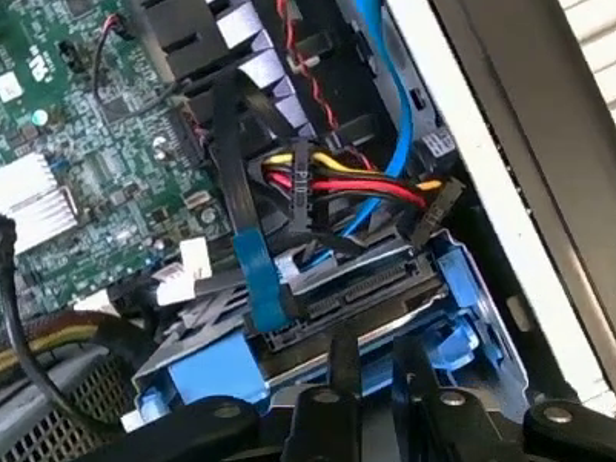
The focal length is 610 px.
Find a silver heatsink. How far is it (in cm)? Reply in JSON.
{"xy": [22, 191], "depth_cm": 31.8}
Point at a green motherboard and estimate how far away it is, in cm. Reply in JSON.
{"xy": [26, 103], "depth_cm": 32.5}
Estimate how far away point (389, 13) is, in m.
0.183
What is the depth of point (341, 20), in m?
0.242
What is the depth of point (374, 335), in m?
0.199
